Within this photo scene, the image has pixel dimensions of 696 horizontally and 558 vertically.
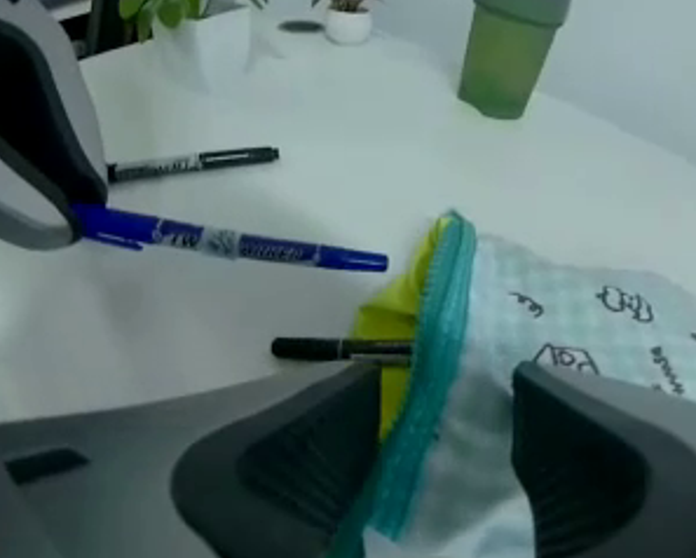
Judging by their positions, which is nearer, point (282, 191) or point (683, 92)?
point (282, 191)

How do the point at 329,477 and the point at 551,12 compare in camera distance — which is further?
the point at 551,12

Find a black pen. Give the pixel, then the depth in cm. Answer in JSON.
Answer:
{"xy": [326, 348], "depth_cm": 14.7}

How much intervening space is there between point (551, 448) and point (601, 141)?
0.34 meters

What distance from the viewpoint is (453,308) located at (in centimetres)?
12.0

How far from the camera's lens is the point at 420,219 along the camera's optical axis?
20.6 centimetres

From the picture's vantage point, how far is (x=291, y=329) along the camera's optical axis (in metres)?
0.16

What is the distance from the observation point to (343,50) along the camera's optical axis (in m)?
0.38

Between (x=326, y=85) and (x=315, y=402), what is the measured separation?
1.011 feet

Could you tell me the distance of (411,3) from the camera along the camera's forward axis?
0.47 meters

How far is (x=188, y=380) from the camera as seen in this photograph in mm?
149

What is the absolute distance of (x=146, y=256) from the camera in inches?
7.30

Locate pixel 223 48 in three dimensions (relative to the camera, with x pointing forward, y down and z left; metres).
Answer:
(0.276, -0.193, 0.121)

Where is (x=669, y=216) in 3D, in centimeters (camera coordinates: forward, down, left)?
(21.0, -3.8, -25.9)

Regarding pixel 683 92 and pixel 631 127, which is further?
pixel 631 127

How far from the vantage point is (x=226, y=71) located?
0.971 ft

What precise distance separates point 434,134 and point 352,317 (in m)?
0.18

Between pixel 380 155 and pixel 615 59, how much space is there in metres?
0.38
